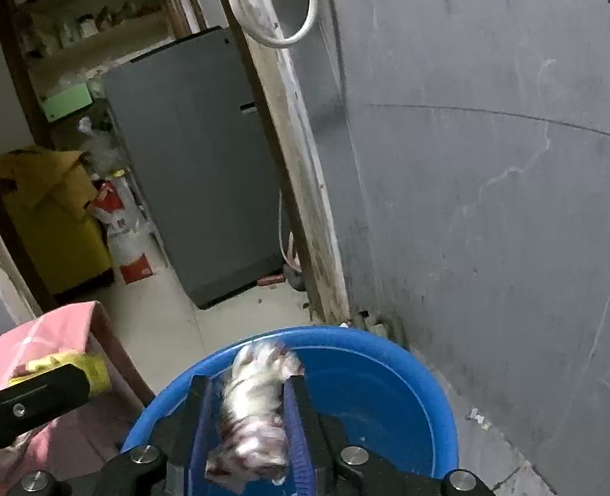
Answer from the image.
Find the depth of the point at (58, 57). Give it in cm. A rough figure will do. 137
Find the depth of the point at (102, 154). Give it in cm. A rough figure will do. 143
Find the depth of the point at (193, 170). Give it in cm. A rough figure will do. 103
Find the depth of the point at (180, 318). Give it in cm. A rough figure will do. 120
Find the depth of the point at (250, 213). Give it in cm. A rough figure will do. 115
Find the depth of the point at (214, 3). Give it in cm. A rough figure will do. 125
